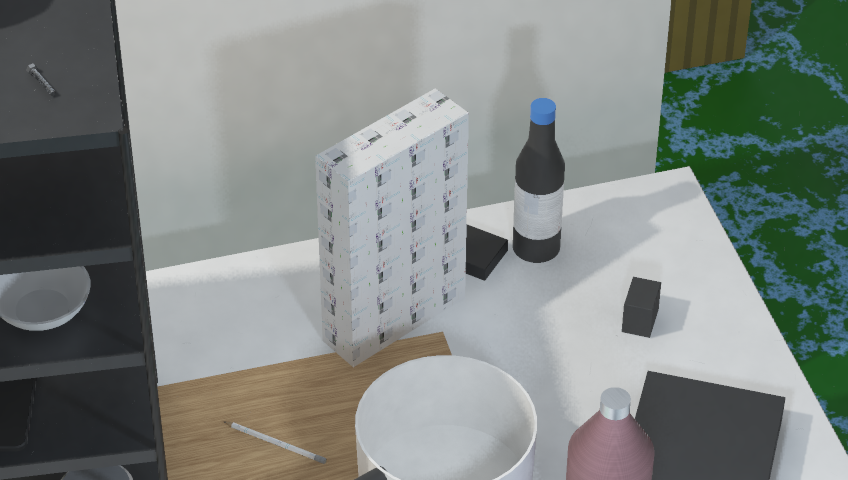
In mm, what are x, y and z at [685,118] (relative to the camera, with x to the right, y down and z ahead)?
(473, -220, 4214)

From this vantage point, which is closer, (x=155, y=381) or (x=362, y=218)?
(x=155, y=381)

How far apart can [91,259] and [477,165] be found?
37.57 inches

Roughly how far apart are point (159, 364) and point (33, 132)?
0.68 metres

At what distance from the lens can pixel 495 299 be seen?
285.3 centimetres

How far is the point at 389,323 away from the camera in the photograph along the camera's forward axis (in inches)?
109.07

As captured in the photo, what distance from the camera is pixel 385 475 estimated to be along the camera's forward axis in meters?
2.50

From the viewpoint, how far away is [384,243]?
2.67 meters

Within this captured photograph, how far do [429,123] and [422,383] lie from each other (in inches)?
11.63

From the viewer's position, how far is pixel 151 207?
300.3 centimetres

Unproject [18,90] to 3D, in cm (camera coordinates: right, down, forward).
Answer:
(-38.1, -14.1, 219.0)

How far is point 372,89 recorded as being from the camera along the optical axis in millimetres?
2972

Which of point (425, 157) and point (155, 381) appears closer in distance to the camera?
point (155, 381)

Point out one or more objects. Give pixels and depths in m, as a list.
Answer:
- bowl (43, 297): 2.405 m
- pencil (277, 442): 2.675 m

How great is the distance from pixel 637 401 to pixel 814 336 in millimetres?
1156

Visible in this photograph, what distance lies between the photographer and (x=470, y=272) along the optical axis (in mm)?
2878

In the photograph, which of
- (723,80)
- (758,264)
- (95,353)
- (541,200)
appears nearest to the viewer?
(95,353)

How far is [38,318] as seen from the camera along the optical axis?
2.38 meters
